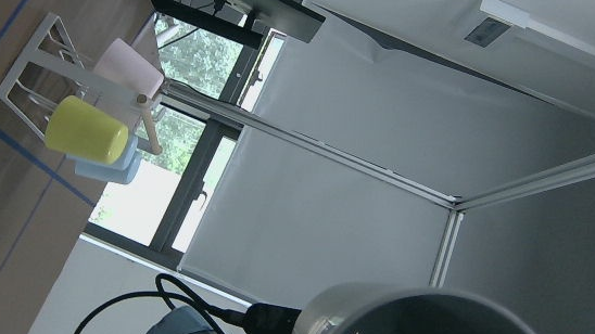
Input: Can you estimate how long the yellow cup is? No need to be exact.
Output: Approximately 4 inches.
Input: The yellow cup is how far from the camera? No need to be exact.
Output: Approximately 25 inches.
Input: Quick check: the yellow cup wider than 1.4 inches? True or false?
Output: True.
